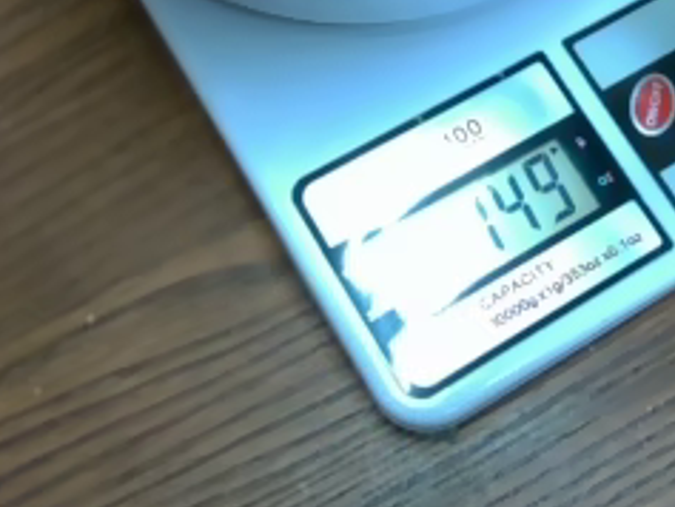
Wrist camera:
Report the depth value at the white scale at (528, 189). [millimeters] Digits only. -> 205
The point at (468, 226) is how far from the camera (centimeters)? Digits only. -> 20.4
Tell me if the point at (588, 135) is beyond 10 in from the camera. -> Nope.
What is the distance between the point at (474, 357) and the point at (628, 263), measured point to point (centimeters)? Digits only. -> 4.1
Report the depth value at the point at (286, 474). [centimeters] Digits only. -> 20.8
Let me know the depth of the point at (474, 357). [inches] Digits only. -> 7.7
